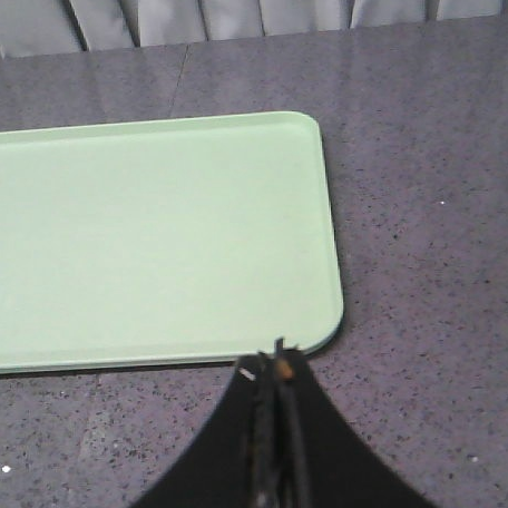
Query: How far forward must the end effector still travel before its fingertips come level with the light-green tray at (120, 243)?
Options: 506 millimetres | 275 millimetres | 931 millimetres
Result: 275 millimetres
Query: Give the horizontal offset in the image from the fingertips to the light-green tray at (120, 243).
Options: 107 millimetres to the right | 107 millimetres to the left
Result: 107 millimetres to the left
